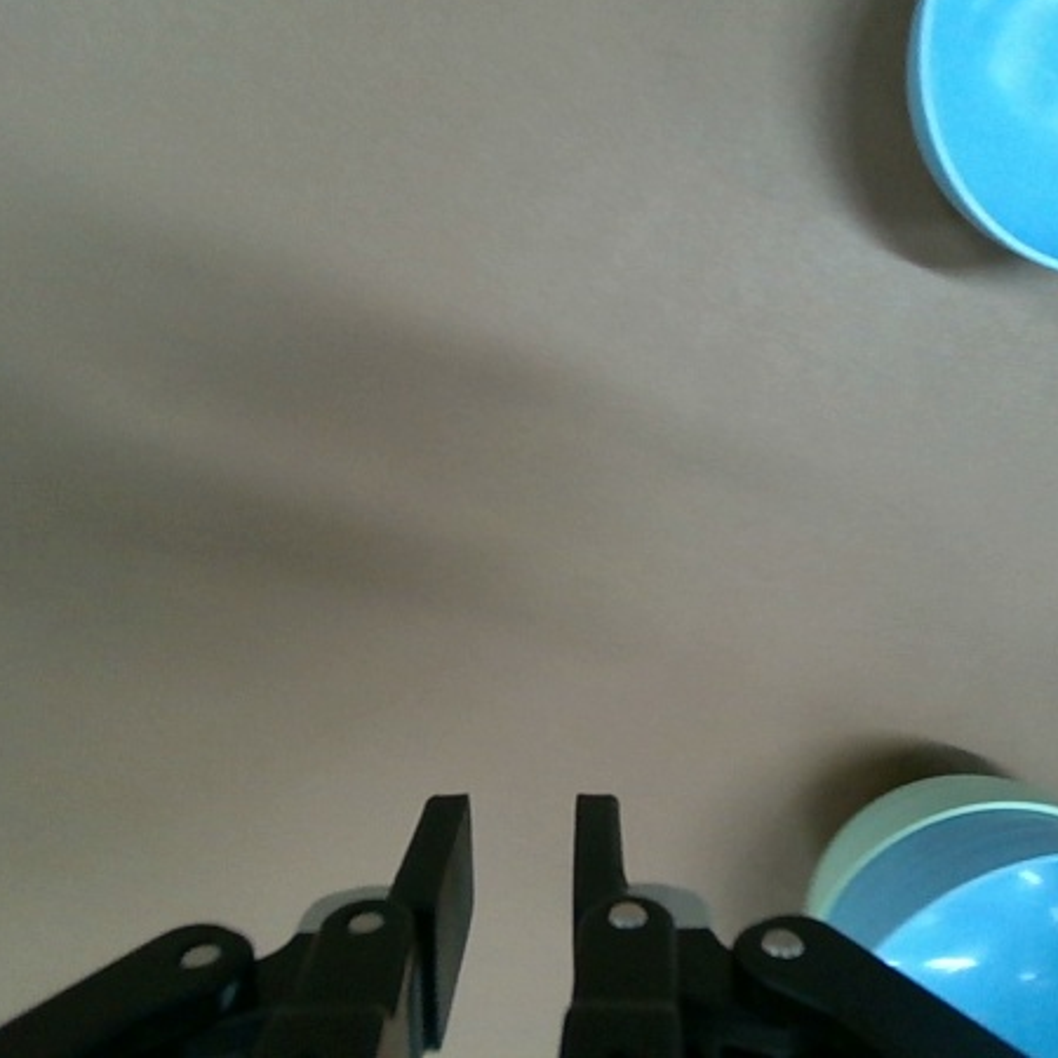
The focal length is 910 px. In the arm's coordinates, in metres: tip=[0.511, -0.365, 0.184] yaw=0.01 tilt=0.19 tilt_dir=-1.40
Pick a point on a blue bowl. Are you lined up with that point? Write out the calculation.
Blue bowl: pixel (1026, 918)
Spot straight below the gripper: (536, 529)
Error right in the picture ~ 0.193 m
Error up in the picture ~ -0.161 m
Picture right, in the arm's axes = (cos(yaw), sin(yaw)) = (cos(0.01), sin(0.01)) = (1.000, 0.010)
Picture up, in the arm's axes = (-sin(yaw), cos(yaw)) = (-0.010, 1.000)
Move = error right * picture right + error up * picture up = 0.193 * (1.000, 0.010) + (-0.161) * (-0.010, 1.000) = (0.195, -0.159) m
Goal = tip + move = (0.511, -0.365) + (0.195, -0.159) = (0.706, -0.524) m
Distance to move = sqrt(0.195**2 + (-0.159)**2) = 0.252 m
Lined up (within 0.02 m)? 0.252 >= 0.02, so no
